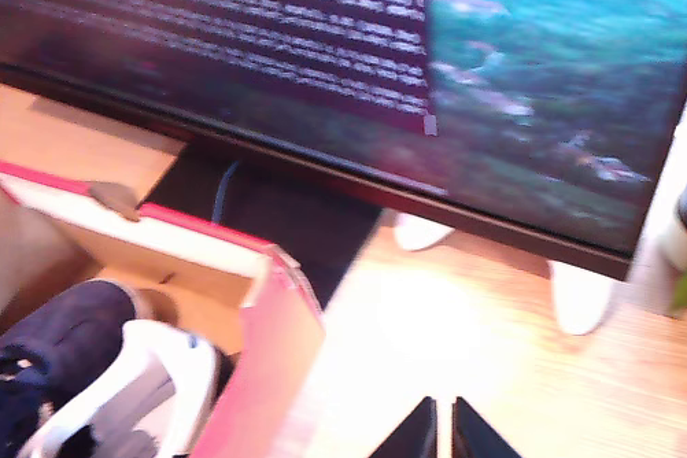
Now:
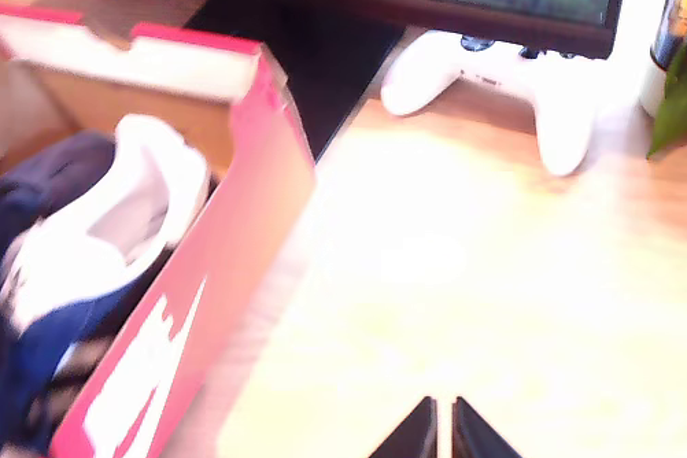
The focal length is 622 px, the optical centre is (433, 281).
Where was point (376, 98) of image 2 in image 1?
[388, 227]
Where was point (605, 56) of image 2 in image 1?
[624, 277]
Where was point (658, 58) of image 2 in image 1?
[685, 214]
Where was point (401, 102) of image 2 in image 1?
[415, 240]
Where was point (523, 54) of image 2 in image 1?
hidden
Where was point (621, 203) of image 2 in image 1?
[639, 370]
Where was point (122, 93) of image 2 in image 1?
[132, 247]
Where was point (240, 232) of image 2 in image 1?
[248, 422]
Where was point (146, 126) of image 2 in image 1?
[151, 330]
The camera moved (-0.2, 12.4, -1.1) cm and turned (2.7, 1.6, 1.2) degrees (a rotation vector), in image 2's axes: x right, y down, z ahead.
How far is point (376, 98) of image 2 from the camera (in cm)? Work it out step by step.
Same point in image 1: (388, 227)
Lens distortion: small
Corrected for the turn = (388, 227) rotated by (-2.7, -1.6, -1.2) degrees = (370, 257)
Disparity in y = 257 − 98 = 159 px
Pixels from centre = 257 − 281 = -24 px
Depth = (focal length × move down − pixels from centre × move ahead) ÷ disparity = (622 × 12.4 − (-24) × (-1.1)) ÷ 159 = (7712.8 − 26.4) ÷ 159 = 7686.4 ÷ 159 = 48.3 cm
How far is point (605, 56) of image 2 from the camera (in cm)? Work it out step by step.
Same point in image 1: (624, 277)
Lens distortion: small
Corrected for the turn = (624, 277) rotated by (-2.7, -1.6, -1.2) degrees = (605, 302)
Disparity in y = 302 − 56 = 246 px
Pixels from centre = 302 − 281 = 21 px
Depth = (focal length × move down − pixels from centre × move ahead) ÷ disparity = (622 × 12.4 − 21 × (-1.1)) ÷ 246 = (7712.8 − (-23.1)) ÷ 246 = 7735.9 ÷ 246 = 31.4 cm
